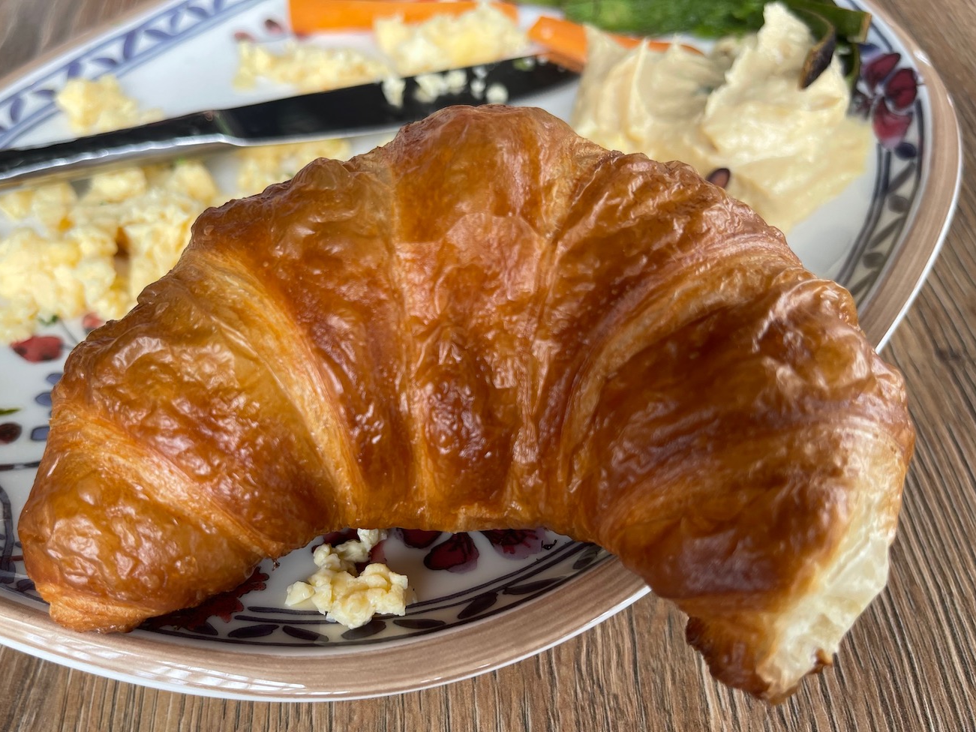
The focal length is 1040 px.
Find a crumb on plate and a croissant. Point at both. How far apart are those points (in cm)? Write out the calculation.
Crumb on plate: at (351, 584), depth ≈ 18.6 cm
Croissant: at (484, 389), depth ≈ 16.8 cm
Difference in the image plane ≈ 4.1 cm
Depth difference = 18.6 − 16.8 = 1.8 cm
Straight-line distance = √(difference in the image plane² + depth difference²) = √(4.1² + 1.8²) = 4.5 cm
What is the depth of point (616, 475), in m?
0.16
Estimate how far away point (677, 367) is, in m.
0.16
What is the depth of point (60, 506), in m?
0.17
